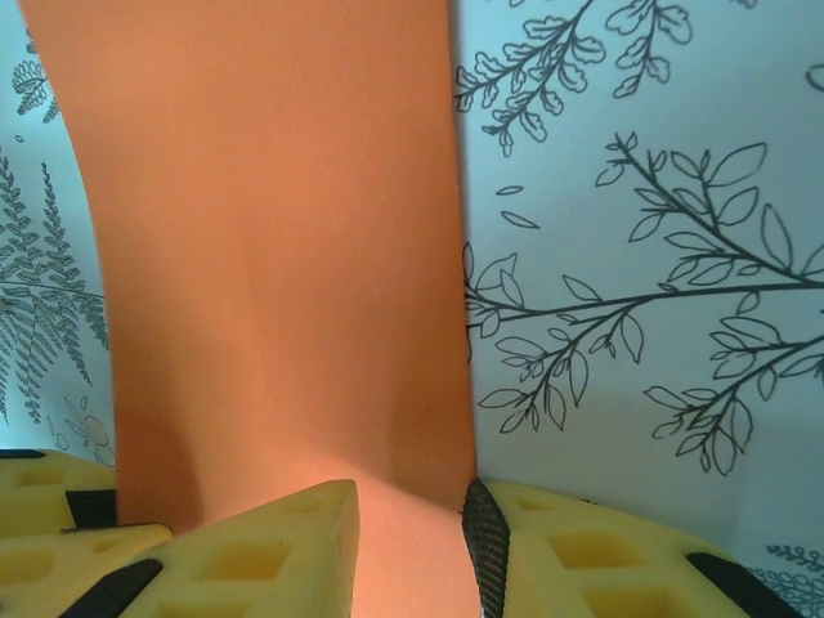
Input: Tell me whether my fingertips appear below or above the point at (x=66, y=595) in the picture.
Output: above
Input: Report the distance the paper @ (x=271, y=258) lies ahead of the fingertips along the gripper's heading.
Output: ~23 millimeters
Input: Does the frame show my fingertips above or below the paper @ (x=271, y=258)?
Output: below
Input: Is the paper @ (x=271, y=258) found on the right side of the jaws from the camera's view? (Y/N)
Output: N
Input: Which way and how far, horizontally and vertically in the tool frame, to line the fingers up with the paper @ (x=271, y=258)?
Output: left 29 millimeters; up 39 millimeters
